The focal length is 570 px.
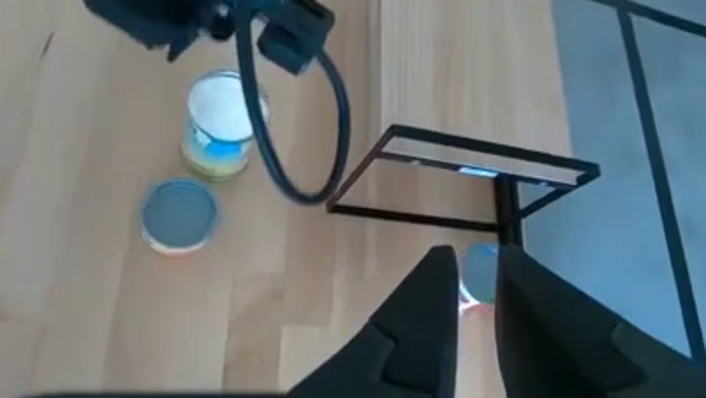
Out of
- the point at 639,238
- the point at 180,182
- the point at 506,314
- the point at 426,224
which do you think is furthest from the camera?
the point at 639,238

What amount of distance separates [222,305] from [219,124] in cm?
16.4

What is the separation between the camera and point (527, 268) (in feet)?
0.290

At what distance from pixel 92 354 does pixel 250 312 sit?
0.129 meters

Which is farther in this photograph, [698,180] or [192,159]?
[698,180]

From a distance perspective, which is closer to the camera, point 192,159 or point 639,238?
point 192,159

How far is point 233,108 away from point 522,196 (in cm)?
35.6

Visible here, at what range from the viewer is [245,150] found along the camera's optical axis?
0.523 m

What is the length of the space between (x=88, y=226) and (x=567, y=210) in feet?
5.238

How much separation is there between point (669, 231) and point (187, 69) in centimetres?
189.8

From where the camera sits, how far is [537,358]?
2.96 inches

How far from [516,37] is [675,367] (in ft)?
1.786

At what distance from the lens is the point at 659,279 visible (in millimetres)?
1844

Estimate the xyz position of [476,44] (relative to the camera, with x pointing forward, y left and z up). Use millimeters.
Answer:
(532, -119, 149)

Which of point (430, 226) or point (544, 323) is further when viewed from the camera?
point (430, 226)

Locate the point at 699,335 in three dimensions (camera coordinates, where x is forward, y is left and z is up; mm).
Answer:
(1821, -1173, -463)

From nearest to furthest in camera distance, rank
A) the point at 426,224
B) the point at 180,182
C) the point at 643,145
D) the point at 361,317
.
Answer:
the point at 180,182, the point at 361,317, the point at 426,224, the point at 643,145

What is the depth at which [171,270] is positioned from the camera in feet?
1.712

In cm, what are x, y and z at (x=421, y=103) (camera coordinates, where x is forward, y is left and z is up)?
(48.8, -6.1, 8.4)

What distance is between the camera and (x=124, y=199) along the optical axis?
0.529m

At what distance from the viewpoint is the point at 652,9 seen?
237.0 centimetres

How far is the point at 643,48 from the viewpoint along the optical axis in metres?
2.251

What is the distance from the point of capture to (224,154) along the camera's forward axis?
0.508 meters
